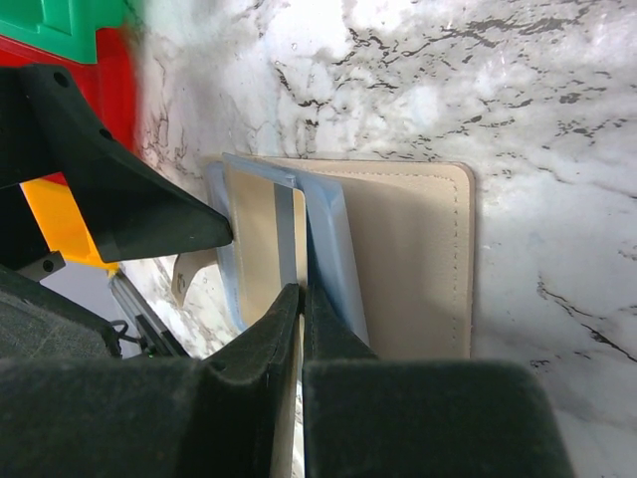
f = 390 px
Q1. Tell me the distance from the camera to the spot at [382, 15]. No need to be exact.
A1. 101 millimeters.

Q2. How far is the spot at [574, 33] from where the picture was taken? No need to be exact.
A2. 70 millimeters.

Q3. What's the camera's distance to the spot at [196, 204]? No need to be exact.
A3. 187 millimeters.

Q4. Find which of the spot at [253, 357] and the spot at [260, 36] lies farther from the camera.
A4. The spot at [260, 36].

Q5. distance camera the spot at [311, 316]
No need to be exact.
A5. 107 millimeters.

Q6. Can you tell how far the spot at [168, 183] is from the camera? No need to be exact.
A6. 187 millimeters.

